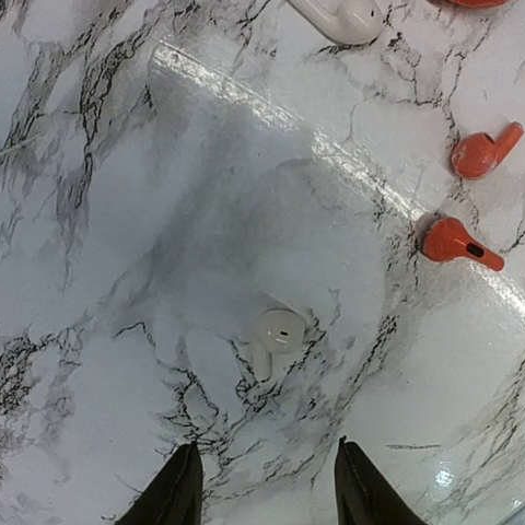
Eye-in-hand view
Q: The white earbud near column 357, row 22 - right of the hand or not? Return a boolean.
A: true
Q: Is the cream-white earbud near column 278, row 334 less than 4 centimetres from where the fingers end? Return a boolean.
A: false
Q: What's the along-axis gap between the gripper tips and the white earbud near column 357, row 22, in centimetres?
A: approximately 5 centimetres
